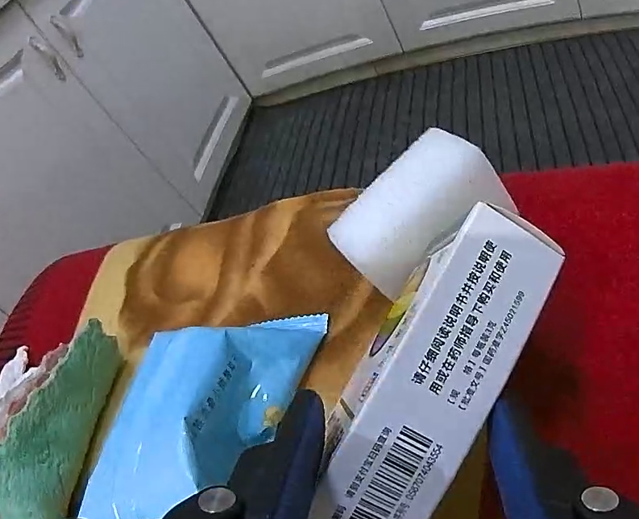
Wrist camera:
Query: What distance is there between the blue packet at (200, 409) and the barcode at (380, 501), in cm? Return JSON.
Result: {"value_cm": 7.4}
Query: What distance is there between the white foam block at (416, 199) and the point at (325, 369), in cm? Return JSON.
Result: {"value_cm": 7.5}
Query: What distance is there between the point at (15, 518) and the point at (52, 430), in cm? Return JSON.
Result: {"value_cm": 5.2}
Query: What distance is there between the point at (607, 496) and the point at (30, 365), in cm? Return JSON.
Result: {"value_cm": 35.1}
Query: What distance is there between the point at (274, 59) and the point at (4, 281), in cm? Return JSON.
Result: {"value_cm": 90.9}
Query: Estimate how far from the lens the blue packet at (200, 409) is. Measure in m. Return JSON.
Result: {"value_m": 0.151}
